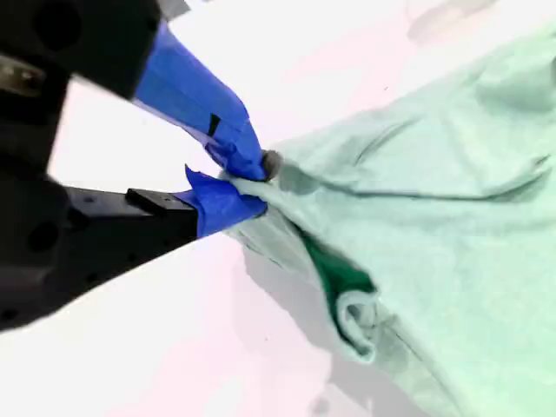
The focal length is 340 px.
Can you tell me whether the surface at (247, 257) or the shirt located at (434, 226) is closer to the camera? The shirt located at (434, 226).
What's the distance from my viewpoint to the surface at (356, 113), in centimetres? 18.5 cm.
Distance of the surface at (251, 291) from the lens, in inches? 7.8 in.
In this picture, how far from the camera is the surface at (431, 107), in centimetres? 16.0 cm.
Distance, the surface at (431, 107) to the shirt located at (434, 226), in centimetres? 5.8 cm.
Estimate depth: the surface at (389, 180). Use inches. 6.3 in.
